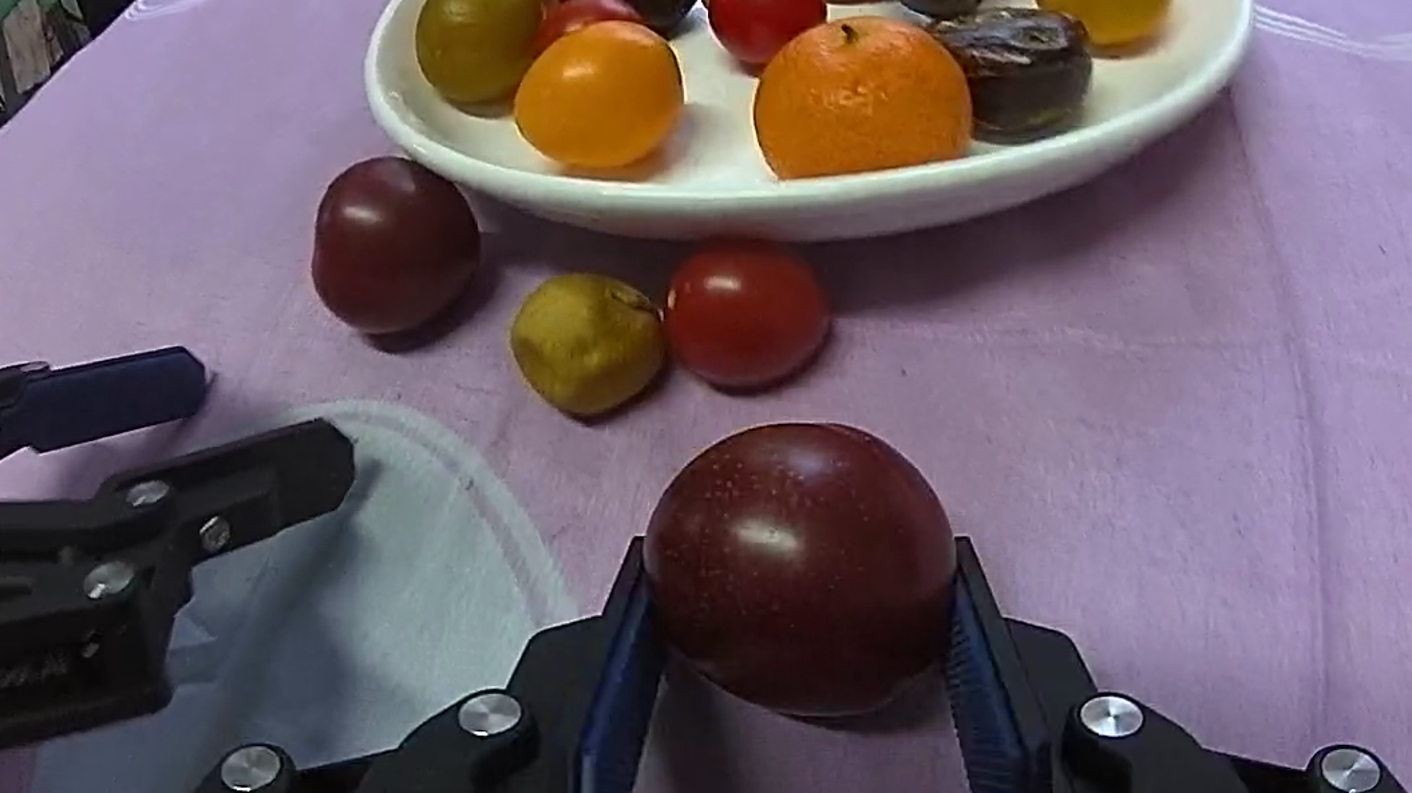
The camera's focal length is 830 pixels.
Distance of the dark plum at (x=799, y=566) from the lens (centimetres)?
The camera is 9.7 cm from the dark plum at (x=799, y=566).
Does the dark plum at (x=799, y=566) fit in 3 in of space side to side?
Yes.
